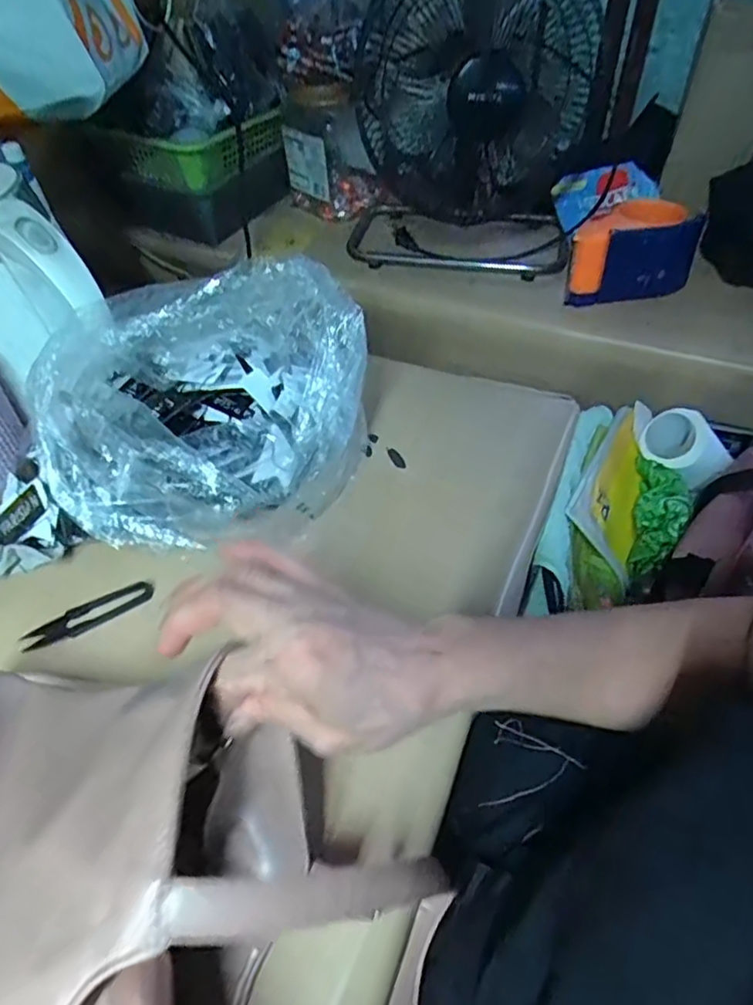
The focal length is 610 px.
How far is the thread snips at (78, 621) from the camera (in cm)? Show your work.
Edge pixels: (19, 649), (154, 586)
Real span ≈ 11.5 cm
Apparent span = sqrt((154 - 19)^2 + (649 - 586)^2) = 149 px
Depth = focal length * real span / apparent span = 610 * 11.5 / 149 = 47.1 cm
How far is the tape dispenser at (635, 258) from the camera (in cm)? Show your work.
Edge pixels: (571, 252), (695, 252)
Real span ≈ 14.5 cm
Apparent span = 695 - 571 = 124 px
Depth = focal length * real span / apparent span = 610 * 14.5 / 124 = 71.3 cm
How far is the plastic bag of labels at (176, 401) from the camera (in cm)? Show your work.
Edge pixels: (27, 397), (361, 397)
Real span ≈ 27.3 cm
Apparent span = 361 - 27 = 334 px
Depth = focal length * real span / apparent span = 610 * 27.3 / 334 = 49.9 cm
